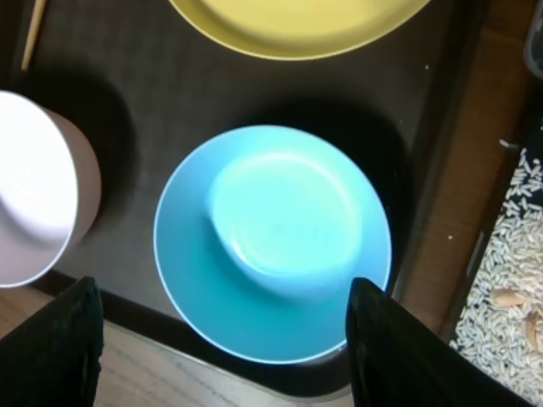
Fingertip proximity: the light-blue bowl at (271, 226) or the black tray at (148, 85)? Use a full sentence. Of the light-blue bowl at (271, 226) and the black tray at (148, 85), the manipulator's fingertips sit nearer to the light-blue bowl.
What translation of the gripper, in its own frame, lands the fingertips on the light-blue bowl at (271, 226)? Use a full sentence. The fingertips will meet the light-blue bowl at (271, 226) after a gripper-frame move of 3.0 cm right, 7.9 cm down and 15.3 cm forward.
